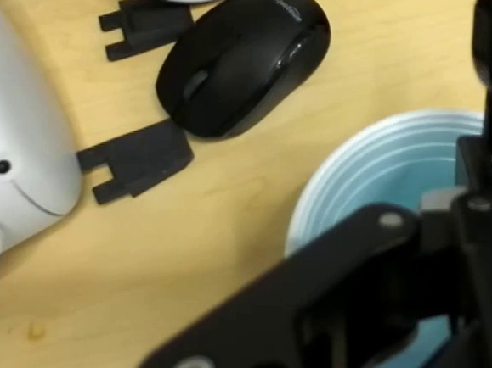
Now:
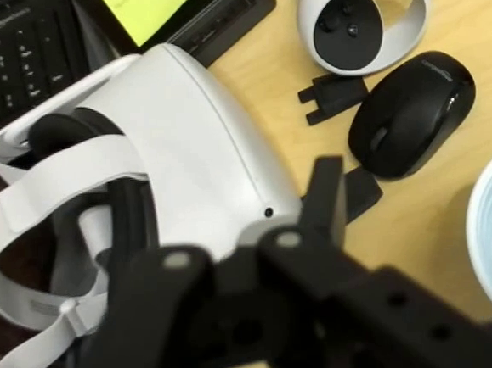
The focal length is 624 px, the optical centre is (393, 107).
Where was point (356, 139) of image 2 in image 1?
[166, 83]
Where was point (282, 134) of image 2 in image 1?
[70, 68]
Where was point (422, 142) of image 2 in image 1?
[253, 94]
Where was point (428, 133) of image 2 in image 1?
[262, 83]
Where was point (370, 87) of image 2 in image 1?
[195, 19]
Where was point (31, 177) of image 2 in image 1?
out of view
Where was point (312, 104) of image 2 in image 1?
[116, 34]
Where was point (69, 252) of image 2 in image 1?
out of view
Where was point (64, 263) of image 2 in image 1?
out of view
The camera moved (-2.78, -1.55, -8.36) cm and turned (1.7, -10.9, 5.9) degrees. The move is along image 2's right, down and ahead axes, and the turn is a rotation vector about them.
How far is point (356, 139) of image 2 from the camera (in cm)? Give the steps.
Same point in image 1: (166, 83)
Lens distortion: small
Without the rotation = (166, 83) rotated by (-1.7, 10.9, -5.9) degrees = (293, 119)
Disparity in x = 293 - 356 = -63 px
Pixels from centre = 293 - 393 = -100 px
Depth = (focal length * move right - pixels from centre * move ahead) / disparity = (624 * (-2.78) - (-100) * (-8.36)) / (-63) = (-1734.72 - 836) / (-63) = -2570.72 / (-63) = 40.8 cm
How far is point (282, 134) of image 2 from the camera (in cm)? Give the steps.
Same point in image 1: (70, 68)
Lens distortion: small
Without the rotation = (70, 68) rotated by (-1.7, 10.9, -5.9) degrees = (207, 114)
Disparity in x = 207 - 282 = -75 px
Pixels from centre = 207 - 393 = -186 px
Depth = (focal length * move right - pixels from centre * move ahead) / disparity = (624 * (-2.78) - (-186) * (-8.36)) / (-75) = (-1734.72 - 1554.96) / (-75) = -3289.68 / (-75) = 43.9 cm
